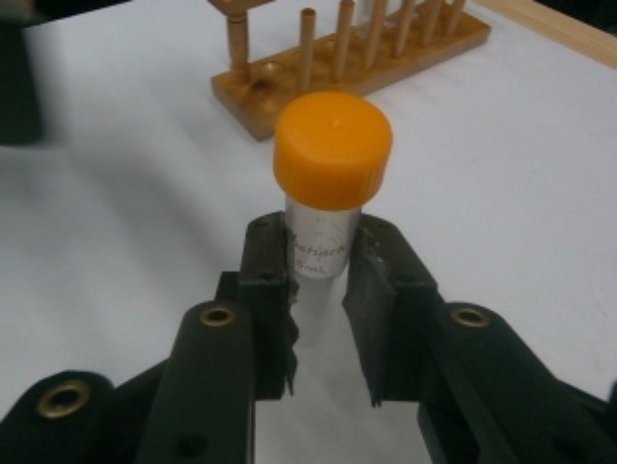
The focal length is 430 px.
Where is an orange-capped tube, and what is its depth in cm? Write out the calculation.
Pixel: (333, 134)
Opposite edges: (274, 170), (370, 197)
Size in the image = sqrt((370 - 274)^2 + (197 - 170)^2) = 100 px
Real size: about 1.5 cm
Depth = focal length * real size / size in the image = 430 * 1.5 / 100 = 6.5 cm
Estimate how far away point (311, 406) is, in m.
0.191
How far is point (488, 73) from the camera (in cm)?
34.8
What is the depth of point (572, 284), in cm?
22.8
